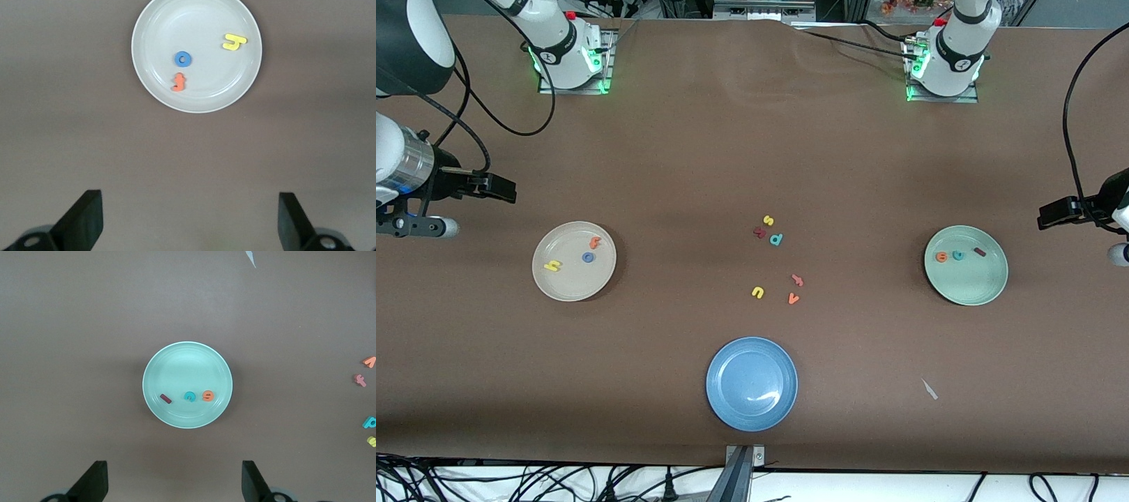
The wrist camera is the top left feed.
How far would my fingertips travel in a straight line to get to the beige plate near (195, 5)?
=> Distance is 338 millimeters.
